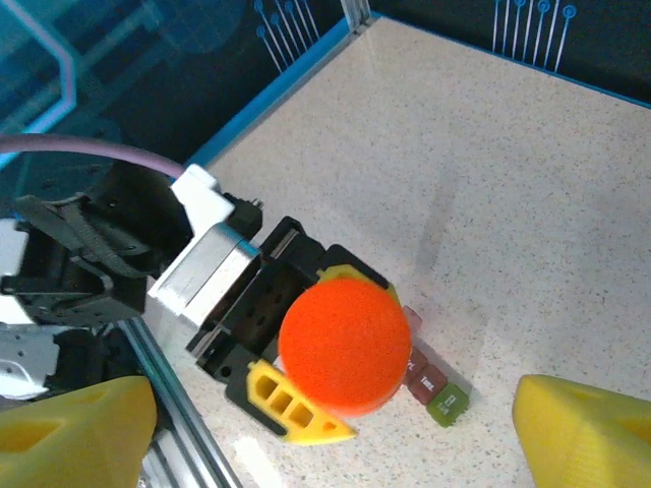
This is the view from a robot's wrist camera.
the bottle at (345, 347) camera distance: 14.6 cm.
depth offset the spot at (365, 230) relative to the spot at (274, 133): -15.6 cm.
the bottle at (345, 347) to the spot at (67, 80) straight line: 65.2 cm.
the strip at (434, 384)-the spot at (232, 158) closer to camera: The strip at (434, 384).
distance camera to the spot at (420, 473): 41.2 cm.
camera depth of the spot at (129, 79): 63.8 cm.
